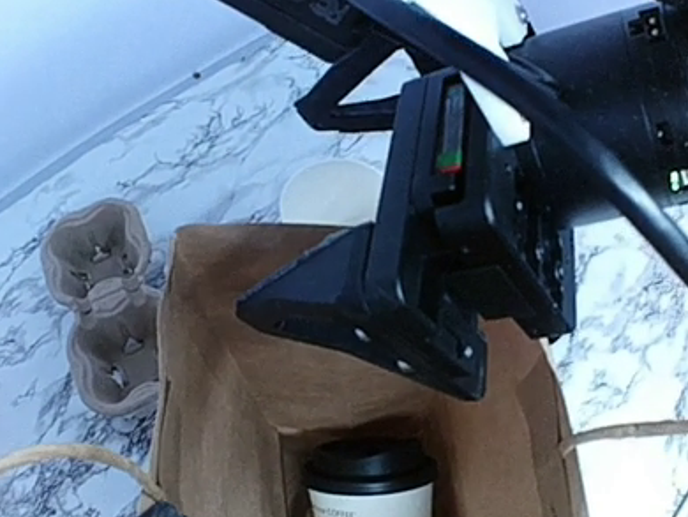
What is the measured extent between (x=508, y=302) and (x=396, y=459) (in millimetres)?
232

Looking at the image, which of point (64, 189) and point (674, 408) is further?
point (64, 189)

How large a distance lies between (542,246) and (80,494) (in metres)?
0.46

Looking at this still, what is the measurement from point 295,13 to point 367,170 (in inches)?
13.77

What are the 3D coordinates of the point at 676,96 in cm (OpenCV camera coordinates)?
(7.6, -3.7, 11.9)

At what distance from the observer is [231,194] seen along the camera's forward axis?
0.62 meters

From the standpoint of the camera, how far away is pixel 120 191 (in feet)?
2.04

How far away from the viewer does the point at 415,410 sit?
0.39 metres

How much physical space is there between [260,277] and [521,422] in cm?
11.7

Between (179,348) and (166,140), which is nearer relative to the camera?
(179,348)

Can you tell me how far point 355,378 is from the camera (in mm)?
336

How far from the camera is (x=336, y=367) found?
1.059 ft

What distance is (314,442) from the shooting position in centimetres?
42.7

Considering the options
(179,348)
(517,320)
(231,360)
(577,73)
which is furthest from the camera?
(231,360)

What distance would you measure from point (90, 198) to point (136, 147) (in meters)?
0.08

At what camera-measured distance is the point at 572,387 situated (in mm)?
496

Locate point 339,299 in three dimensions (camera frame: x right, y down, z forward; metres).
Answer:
(-0.001, 0.009, 0.136)

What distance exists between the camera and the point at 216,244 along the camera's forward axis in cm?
22.0

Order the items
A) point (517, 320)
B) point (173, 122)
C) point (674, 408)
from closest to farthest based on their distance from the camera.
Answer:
point (517, 320) → point (674, 408) → point (173, 122)

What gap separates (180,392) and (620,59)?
17.9 cm

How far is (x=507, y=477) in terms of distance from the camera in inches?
9.49

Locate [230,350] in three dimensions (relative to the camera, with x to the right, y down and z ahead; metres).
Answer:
(-0.058, 0.046, 0.299)

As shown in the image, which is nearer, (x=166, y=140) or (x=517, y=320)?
(x=517, y=320)
